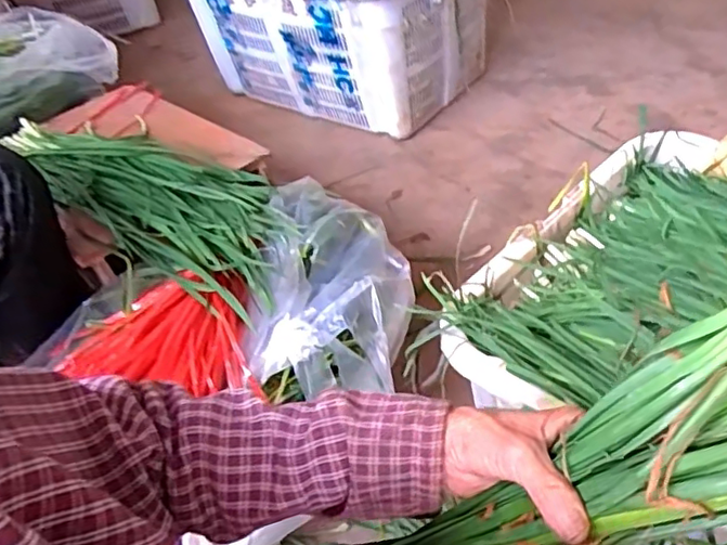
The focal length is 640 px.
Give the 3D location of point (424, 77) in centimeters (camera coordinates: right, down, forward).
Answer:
(15.0, -44.8, 155.3)

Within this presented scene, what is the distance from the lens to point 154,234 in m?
0.940

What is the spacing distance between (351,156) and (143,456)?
1284mm

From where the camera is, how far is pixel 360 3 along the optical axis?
53.79 inches

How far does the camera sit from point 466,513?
1.258 feet

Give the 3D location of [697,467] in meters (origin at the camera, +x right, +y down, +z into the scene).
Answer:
(0.152, 0.088, 0.266)

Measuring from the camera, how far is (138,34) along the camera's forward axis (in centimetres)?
209.4

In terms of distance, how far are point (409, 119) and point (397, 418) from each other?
1.221 meters

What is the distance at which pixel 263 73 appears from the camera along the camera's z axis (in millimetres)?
1690

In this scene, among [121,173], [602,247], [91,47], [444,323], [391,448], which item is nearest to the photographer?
[391,448]

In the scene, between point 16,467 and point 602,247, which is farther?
point 602,247

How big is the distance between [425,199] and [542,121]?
0.382 meters

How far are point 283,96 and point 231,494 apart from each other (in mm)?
1434

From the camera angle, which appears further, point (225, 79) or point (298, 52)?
point (225, 79)

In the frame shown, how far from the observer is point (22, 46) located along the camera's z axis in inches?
53.36

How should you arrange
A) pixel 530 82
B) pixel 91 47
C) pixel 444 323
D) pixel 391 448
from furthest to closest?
1. pixel 530 82
2. pixel 91 47
3. pixel 444 323
4. pixel 391 448

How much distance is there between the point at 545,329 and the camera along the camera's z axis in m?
0.617

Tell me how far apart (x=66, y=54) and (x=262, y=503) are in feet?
3.809

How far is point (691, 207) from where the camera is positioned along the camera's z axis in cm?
72.1

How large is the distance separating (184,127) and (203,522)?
895mm

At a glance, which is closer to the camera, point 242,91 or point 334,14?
point 334,14

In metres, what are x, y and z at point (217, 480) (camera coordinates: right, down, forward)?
(-0.088, 0.128, 0.405)

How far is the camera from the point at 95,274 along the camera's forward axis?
3.257 ft
